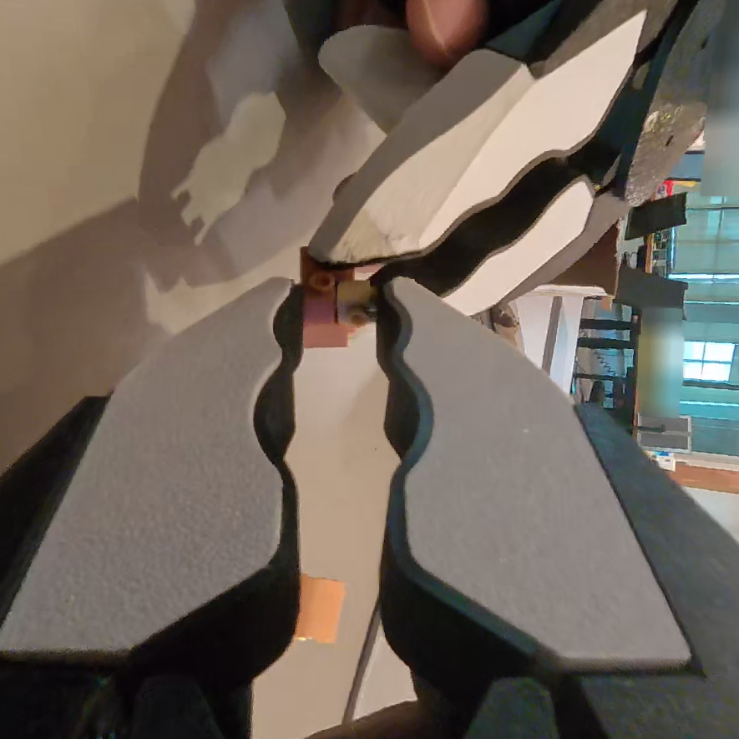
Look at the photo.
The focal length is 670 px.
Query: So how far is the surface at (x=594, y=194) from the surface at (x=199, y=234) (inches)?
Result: roughly 4.4 in
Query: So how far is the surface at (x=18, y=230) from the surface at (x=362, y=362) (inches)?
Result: roughly 6.5 in
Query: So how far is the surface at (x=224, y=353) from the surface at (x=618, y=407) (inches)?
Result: roughly 198.4 in
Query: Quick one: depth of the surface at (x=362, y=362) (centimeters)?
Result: roughly 27.7 cm
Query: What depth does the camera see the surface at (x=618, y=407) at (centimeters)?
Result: roughly 482.3 cm
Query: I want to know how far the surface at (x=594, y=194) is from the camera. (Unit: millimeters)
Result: roughly 194 mm
